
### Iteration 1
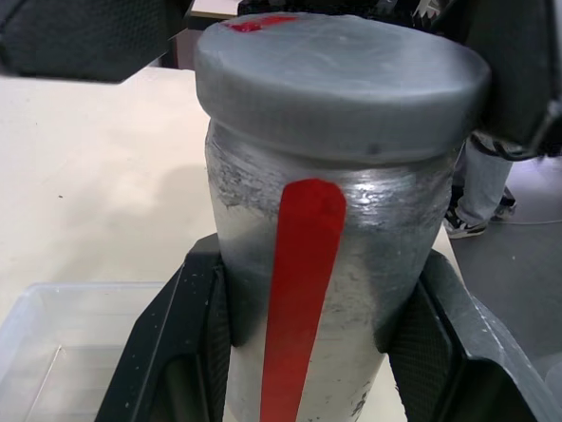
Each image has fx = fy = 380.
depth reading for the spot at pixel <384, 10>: 5 inches

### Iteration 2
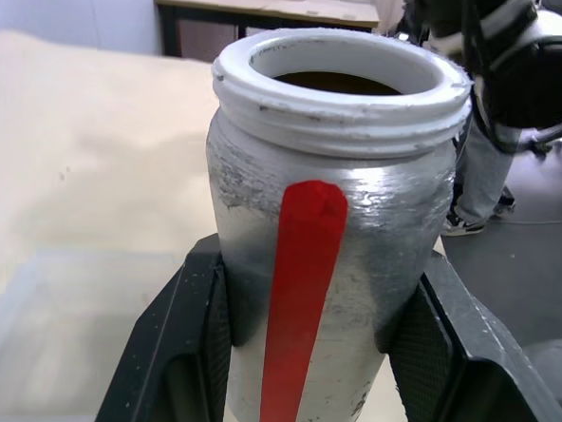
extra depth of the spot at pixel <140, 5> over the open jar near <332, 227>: 35 inches
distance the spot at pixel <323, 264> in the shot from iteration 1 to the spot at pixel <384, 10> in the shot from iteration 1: 4 inches
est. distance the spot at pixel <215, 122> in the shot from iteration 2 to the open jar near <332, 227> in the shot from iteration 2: 1 inch
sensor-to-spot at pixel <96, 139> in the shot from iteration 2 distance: 16 inches
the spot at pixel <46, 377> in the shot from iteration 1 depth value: 8 inches
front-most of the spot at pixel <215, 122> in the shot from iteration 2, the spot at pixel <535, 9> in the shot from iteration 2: the spot at pixel <215, 122> in the shot from iteration 2
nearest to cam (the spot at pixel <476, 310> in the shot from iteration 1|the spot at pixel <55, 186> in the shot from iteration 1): the spot at pixel <476, 310> in the shot from iteration 1
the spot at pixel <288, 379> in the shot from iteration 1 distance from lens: 3 inches
